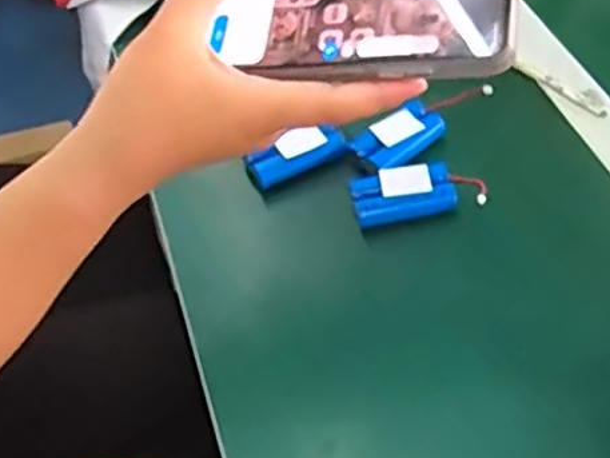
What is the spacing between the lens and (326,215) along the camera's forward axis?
53.8cm

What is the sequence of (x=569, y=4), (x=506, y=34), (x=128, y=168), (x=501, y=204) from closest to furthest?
(x=506, y=34) → (x=128, y=168) → (x=501, y=204) → (x=569, y=4)

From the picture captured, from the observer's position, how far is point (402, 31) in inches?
13.99

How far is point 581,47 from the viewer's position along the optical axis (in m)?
1.406

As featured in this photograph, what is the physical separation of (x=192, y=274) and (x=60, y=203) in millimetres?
145

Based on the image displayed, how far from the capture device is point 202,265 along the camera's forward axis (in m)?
0.522

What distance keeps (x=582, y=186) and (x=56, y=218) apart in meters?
0.330

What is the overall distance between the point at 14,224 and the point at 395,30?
0.664ft

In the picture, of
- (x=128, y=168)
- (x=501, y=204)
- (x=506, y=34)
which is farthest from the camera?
(x=501, y=204)

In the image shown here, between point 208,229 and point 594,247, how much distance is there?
0.255m

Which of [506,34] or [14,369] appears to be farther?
[14,369]

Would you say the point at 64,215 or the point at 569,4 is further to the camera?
the point at 569,4

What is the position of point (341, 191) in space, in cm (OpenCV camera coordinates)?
(2.6, -2.6, 54.2)

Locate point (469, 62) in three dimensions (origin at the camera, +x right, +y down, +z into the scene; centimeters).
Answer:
(7.3, -7.4, 33.8)

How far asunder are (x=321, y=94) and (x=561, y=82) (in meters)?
0.295

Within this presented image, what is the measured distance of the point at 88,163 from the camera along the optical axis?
37.8 cm

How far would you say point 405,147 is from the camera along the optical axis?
539 mm

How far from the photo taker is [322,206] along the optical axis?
1.771 ft

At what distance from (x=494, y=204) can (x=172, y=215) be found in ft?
0.710

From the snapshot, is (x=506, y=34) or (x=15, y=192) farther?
(x=15, y=192)

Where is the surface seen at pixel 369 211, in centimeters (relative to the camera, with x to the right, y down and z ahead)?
(4.2, -1.1, 49.9)

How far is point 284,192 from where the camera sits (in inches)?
21.33

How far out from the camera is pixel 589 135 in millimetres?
533
